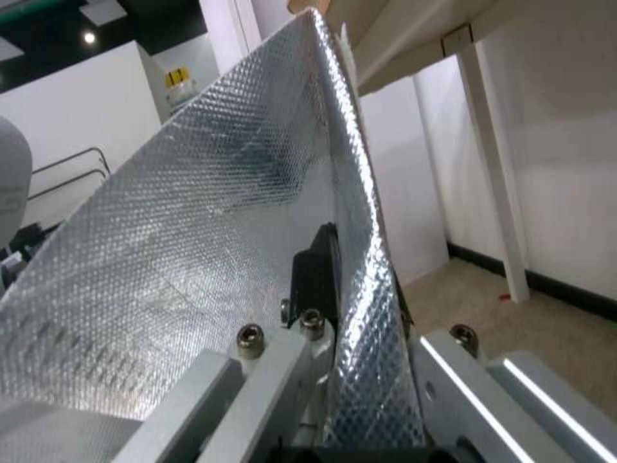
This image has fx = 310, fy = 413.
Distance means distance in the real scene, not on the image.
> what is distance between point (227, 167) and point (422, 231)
141.8 centimeters
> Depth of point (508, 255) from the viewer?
102.4 centimeters
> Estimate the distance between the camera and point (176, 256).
16.4 centimeters
